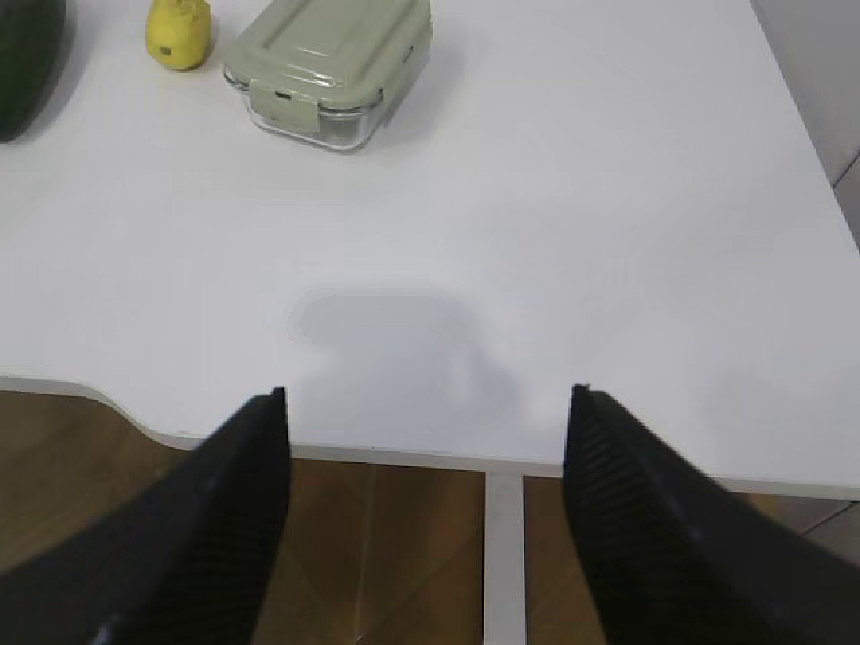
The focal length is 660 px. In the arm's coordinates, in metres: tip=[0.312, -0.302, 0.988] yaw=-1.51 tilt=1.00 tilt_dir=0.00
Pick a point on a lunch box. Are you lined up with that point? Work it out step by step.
Lunch box: pixel (332, 61)
Spot straight below the gripper: (377, 605)
Offset right in the image ≈ -0.037 m
Offset up in the image ≈ 0.301 m
Image right, in the arm's axes = (cos(yaw), sin(yaw)) = (cos(-1.51), sin(-1.51)) = (0.061, -0.998)
Image up, in the arm's axes = (-sin(yaw), cos(yaw)) = (0.998, 0.061)
Move = offset right × image right + offset up × image up = -0.037 × (0.061, -0.998) + 0.301 × (0.998, 0.061) = (0.298, 0.055) m
Target = tip + move = (0.312, -0.302) + (0.298, 0.055) = (0.610, -0.247) m
Length of the move = √(0.298² + 0.055²) = 0.303 m
Lined up (within 0.02 m)? 0.303 ≥ 0.02, so no
